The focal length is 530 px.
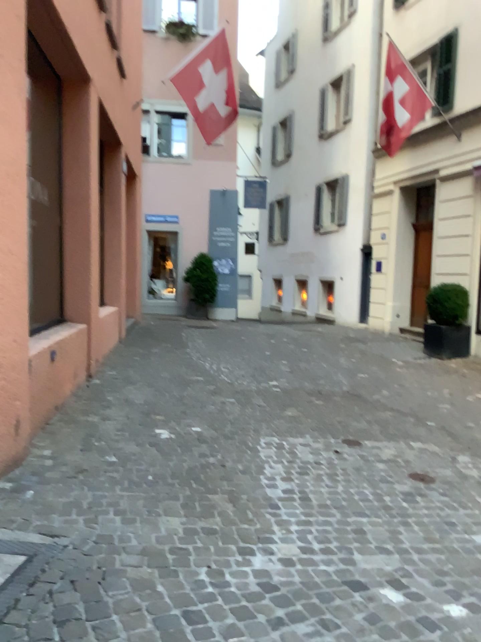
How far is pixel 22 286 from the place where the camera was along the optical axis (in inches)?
128

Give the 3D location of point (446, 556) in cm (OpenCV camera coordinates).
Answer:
(107, 126, 275)

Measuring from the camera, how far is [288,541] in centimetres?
273

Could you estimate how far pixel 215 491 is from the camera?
10.8ft

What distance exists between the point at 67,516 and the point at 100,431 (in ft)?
4.90

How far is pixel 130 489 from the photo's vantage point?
3.17m

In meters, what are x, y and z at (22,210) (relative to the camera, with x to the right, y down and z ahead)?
(-1.32, -0.63, 3.22)

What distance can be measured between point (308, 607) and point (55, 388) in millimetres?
2994

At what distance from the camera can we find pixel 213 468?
12.0 feet

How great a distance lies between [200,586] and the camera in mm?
2225

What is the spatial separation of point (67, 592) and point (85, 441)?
1.91 metres

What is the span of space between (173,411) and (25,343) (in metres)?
1.96

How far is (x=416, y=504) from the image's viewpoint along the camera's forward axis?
3428mm

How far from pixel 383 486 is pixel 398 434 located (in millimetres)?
1387

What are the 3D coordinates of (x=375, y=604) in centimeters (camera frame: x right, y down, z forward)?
(58, 123, 225)

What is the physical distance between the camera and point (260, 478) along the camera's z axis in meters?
3.57

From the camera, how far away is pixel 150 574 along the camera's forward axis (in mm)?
2270
